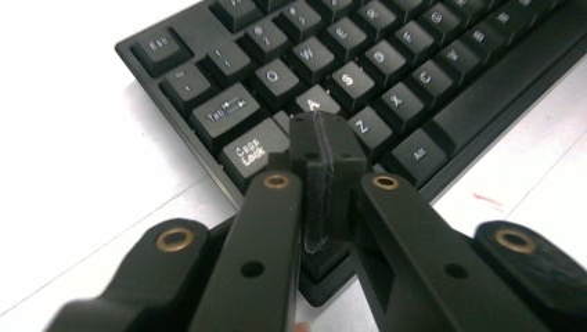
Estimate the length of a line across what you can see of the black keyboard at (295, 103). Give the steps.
Real span ~ 15.9 cm
Edges: (155, 103), (532, 103)
Span in pixels = 532 - 155 = 377 px
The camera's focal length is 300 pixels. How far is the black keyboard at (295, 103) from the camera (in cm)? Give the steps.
Distance = focal length * real span / span in pixels = 300 * 15.9 / 377 = 12.7 cm
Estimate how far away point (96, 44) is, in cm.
14.2
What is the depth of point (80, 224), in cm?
11.1
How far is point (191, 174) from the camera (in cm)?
12.2
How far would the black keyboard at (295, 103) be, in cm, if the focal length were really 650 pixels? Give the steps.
Distance = focal length * real span / span in pixels = 650 * 15.9 / 377 = 27.4 cm
